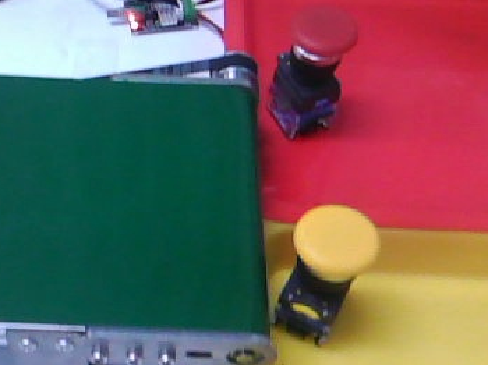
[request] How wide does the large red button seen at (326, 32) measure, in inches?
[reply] Probably around 1.4 in.
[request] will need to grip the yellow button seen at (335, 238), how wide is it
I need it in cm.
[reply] Maybe 3.6 cm.
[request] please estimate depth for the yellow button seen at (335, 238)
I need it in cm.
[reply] Approximately 30.4 cm.
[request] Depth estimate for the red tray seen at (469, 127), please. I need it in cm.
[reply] Estimated at 43.9 cm.
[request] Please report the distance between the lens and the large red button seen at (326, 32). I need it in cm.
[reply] About 37.4 cm.
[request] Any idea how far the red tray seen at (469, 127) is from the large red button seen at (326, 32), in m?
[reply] Best guess: 0.131 m.
